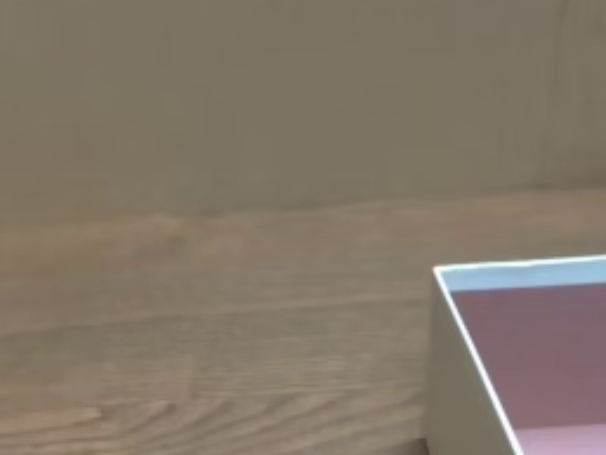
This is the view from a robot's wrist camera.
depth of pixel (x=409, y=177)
612 mm
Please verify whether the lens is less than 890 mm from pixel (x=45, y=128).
Yes
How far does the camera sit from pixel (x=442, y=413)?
313 mm
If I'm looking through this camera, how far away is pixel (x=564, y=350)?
339 mm
